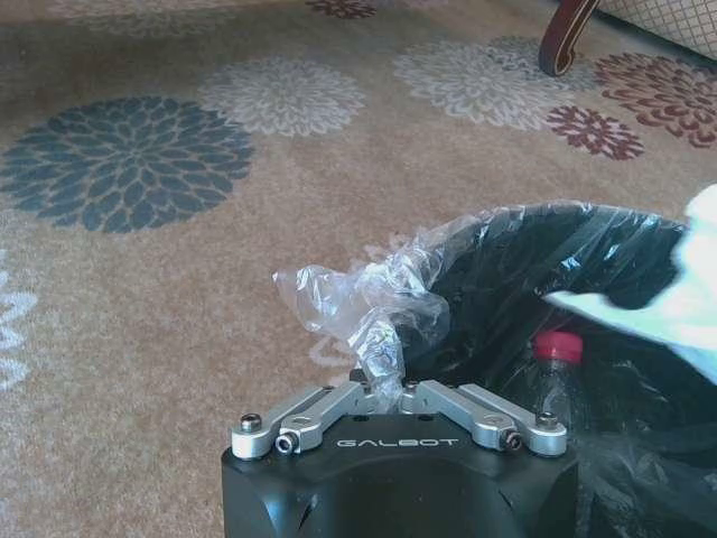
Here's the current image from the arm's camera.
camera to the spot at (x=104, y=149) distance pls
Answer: 72.0 cm
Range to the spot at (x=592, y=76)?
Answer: 118.2 cm
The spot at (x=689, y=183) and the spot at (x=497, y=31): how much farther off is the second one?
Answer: 42.8 cm
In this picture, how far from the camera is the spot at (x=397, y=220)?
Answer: 69.7 cm
